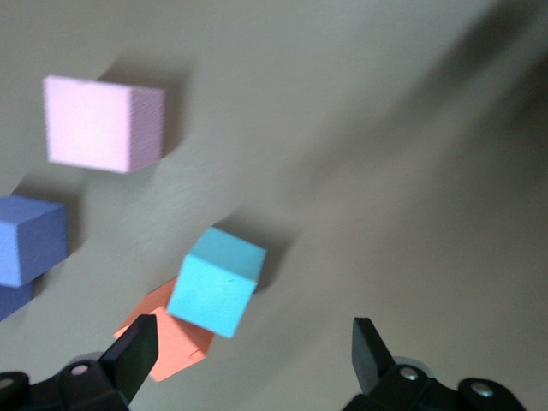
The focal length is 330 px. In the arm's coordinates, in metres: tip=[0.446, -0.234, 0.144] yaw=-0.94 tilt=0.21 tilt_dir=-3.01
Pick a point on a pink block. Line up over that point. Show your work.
Pink block: pixel (104, 126)
Going straight down, the gripper lands at: (281, 231)
Gap right in the image ≈ -0.120 m
Gap up in the image ≈ 0.100 m
Image right, in the arm's axes = (cos(yaw), sin(yaw)) = (cos(-0.94), sin(-0.94)) = (0.590, -0.808)
Image up, in the arm's axes = (-sin(yaw), cos(yaw)) = (0.808, 0.590)
Move = gap right × image right + gap up × image up = -0.120 × (0.590, -0.808) + 0.100 × (0.808, 0.590) = (0.010, 0.156) m
New position = tip + move = (0.446, -0.234) + (0.010, 0.156) = (0.456, -0.078) m
Length of the move = √(0.010² + 0.156²) = 0.156 m
Lined up already (within 0.02 m)? 0.156 ≥ 0.02, so no
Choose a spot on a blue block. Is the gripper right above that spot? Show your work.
Blue block: pixel (216, 286)
Going straight down, the gripper lands at: (281, 231)
Gap right in the image ≈ -0.047 m
Gap up in the image ≈ -0.025 m
Image right, in the arm's axes = (cos(yaw), sin(yaw)) = (cos(-0.94), sin(-0.94)) = (0.590, -0.808)
Image up, in the arm's axes = (-sin(yaw), cos(yaw)) = (0.808, 0.590)
Move = gap right × image right + gap up × image up = -0.047 × (0.590, -0.808) + (-0.025) × (0.808, 0.590) = (-0.048, 0.023) m
New position = tip + move = (0.446, -0.234) + (-0.048, 0.023) = (0.398, -0.211) m
Length of the move = √((-0.048)² + 0.023²) = 0.053 m
Lined up (within 0.02 m)? 0.053 ≥ 0.02, so no
